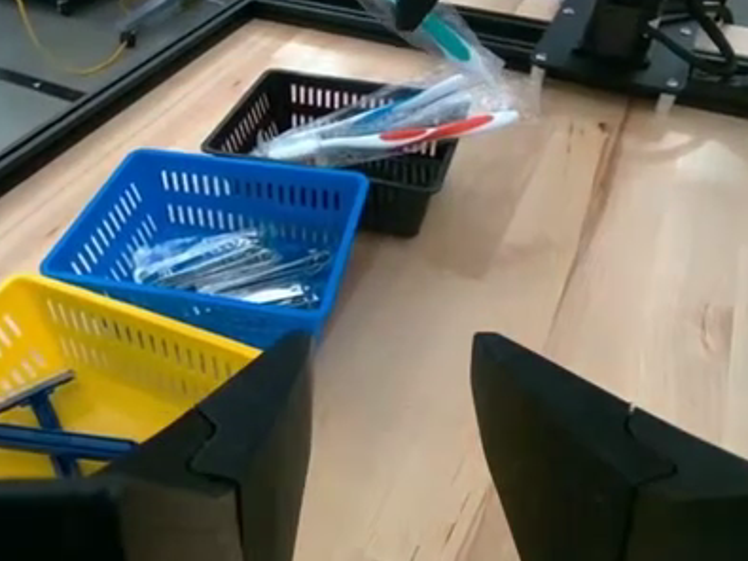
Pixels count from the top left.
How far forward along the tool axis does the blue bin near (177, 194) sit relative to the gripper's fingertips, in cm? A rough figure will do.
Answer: approx. 29 cm
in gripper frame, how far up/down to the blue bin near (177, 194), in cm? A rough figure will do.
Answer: 4 cm down
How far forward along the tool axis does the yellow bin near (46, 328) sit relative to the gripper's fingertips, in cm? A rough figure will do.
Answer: approx. 19 cm
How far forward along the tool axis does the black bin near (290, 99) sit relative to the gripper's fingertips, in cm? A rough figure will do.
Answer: approx. 38 cm
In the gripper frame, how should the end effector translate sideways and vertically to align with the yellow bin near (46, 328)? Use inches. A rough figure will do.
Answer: 7 in left, then 4 in down
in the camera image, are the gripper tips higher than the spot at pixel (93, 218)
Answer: no
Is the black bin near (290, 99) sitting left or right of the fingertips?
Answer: left
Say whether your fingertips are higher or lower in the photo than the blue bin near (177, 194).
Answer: lower
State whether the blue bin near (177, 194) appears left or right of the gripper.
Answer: left
